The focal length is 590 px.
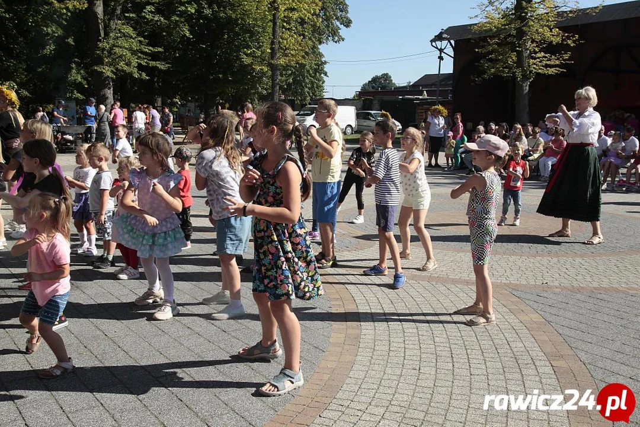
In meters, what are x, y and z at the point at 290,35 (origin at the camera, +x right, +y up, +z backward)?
(-1.54, 9.15, -30.41)

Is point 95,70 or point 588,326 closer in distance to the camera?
point 588,326

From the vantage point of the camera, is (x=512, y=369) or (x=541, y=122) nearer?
(x=512, y=369)

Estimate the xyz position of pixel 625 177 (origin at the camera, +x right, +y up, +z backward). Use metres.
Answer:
(8.70, 1.02, -16.80)

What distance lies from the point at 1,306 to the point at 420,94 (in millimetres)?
59302

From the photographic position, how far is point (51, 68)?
32.5m

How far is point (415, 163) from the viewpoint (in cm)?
665

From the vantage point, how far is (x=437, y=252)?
8.30 metres

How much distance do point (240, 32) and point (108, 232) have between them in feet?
93.5

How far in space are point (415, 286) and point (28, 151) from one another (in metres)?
4.10

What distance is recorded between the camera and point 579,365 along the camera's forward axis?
175 inches

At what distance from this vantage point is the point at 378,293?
622 centimetres

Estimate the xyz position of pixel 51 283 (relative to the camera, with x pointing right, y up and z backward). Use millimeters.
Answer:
(-1877, -490, -4121)

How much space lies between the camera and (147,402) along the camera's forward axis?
3.74m

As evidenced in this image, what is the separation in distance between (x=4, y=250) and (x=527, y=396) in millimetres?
6643

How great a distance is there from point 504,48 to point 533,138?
5775 millimetres

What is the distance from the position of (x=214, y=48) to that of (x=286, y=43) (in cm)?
638

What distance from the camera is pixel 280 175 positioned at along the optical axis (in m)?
3.74

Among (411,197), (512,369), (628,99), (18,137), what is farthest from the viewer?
(628,99)

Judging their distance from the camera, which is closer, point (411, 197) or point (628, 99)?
point (411, 197)

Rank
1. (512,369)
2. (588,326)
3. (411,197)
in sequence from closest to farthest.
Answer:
(512,369) → (588,326) → (411,197)

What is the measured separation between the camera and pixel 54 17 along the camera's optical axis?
29.5 meters

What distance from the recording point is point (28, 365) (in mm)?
4254
